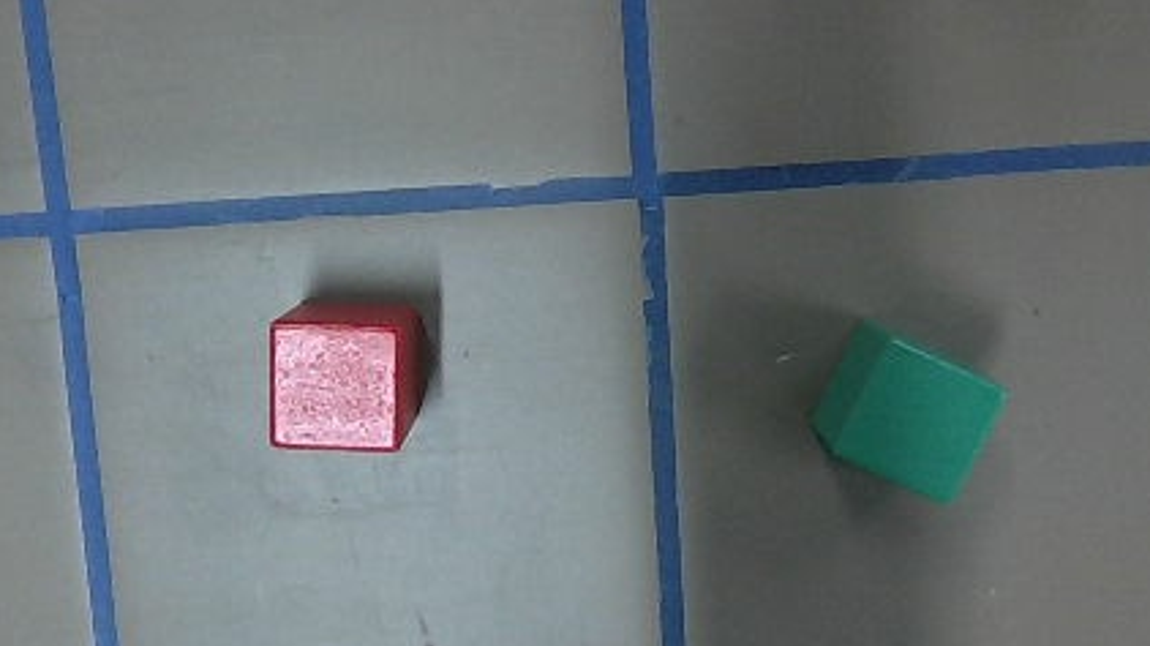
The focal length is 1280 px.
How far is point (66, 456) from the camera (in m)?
0.55
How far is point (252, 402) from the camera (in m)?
0.54
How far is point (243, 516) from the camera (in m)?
0.55
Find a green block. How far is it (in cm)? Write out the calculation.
Position in the image: (903, 412)
Edge pixels: (834, 379), (980, 452)
Size in pixels = √((980 − 834)² + (452 − 379)²) = 163 px
Physical size ≈ 6.2 cm
Depth = focal length × physical size / size in pixels = 1280 × 6.2 / 163 = 48.7 cm
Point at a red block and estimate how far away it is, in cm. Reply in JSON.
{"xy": [347, 358], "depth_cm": 47.6}
